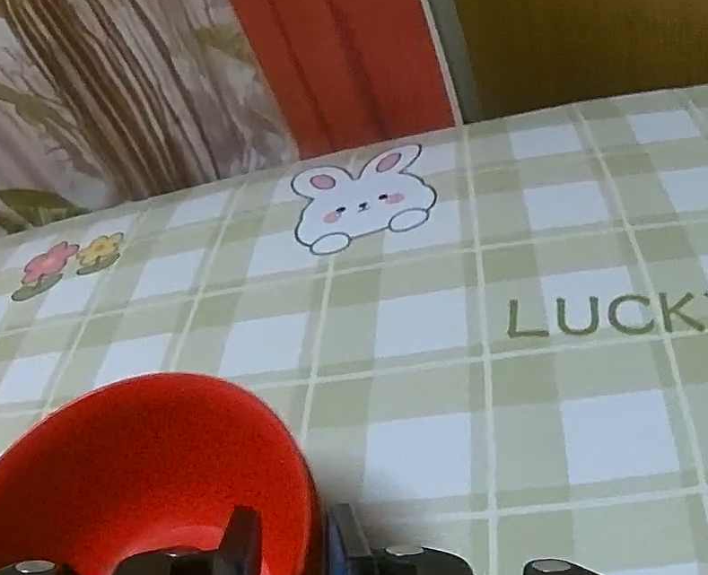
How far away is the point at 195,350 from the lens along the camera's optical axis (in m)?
0.292

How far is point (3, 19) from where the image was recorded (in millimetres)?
375

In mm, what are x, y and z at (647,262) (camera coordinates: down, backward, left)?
(-12, -255, -119)

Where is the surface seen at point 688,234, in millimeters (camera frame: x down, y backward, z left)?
(-25, -260, -141)

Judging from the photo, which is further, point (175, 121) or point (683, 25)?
point (175, 121)

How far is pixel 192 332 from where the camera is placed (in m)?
0.302

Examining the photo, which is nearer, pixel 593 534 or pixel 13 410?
pixel 593 534

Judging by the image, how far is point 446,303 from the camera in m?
0.270

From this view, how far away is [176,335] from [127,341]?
0.091 feet

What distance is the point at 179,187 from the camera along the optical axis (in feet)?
1.572

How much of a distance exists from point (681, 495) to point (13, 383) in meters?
0.306

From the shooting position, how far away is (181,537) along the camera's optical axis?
0.613ft

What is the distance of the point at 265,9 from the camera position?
372 millimetres

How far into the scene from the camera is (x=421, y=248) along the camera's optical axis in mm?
300

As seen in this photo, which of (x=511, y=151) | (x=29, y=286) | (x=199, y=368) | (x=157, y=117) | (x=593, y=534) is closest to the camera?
(x=593, y=534)

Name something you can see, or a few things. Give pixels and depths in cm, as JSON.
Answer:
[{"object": "backdrop", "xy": [142, 6], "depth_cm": 37.3}]

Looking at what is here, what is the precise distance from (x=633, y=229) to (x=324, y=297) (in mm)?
138

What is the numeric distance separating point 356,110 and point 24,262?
0.240 metres
